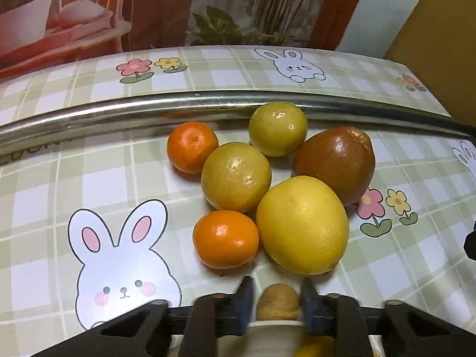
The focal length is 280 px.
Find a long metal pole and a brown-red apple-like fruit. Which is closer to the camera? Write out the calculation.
Long metal pole: pixel (206, 107), depth ≈ 20.4 cm
Brown-red apple-like fruit: pixel (335, 164), depth ≈ 17.7 cm
Compare the depths: 17.7 < 20.4
Answer: brown-red apple-like fruit
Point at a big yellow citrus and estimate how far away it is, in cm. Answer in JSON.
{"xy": [302, 225], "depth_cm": 15.2}
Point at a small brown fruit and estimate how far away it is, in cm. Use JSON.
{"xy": [278, 302], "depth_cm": 14.2}
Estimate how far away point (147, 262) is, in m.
0.16
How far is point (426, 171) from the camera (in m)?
0.29
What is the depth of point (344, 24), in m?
0.53
